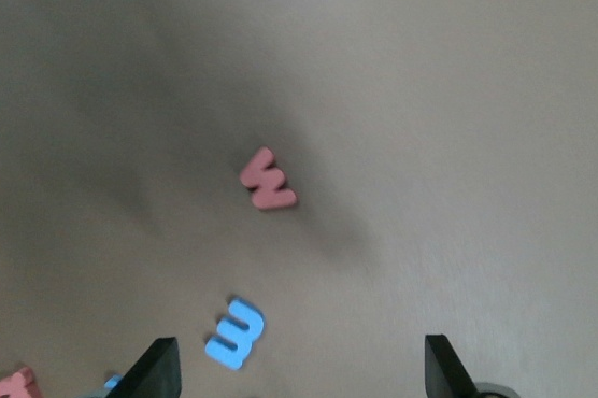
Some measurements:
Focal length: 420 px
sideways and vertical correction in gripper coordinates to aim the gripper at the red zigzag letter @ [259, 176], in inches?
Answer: 1.1 inches left, then 2.3 inches up
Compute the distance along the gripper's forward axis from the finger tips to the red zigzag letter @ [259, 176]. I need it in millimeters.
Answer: 83 millimeters
